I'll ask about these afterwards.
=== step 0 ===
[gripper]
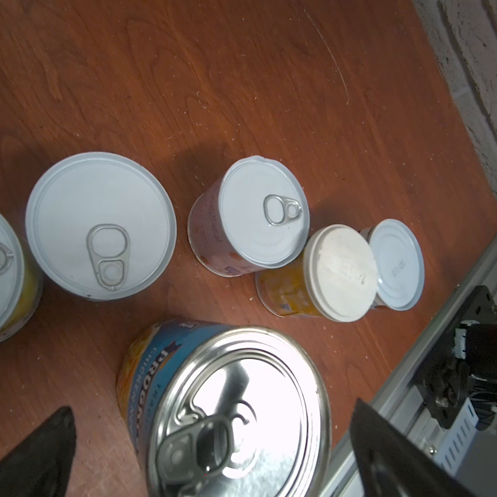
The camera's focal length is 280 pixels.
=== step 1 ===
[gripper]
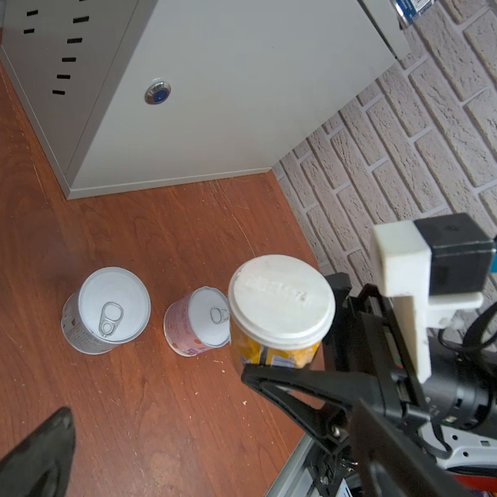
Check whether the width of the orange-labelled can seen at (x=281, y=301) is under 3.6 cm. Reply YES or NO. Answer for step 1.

NO.

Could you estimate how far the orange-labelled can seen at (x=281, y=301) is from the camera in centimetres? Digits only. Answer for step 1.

17.7

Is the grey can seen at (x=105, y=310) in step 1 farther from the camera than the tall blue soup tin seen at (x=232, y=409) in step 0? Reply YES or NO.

YES.

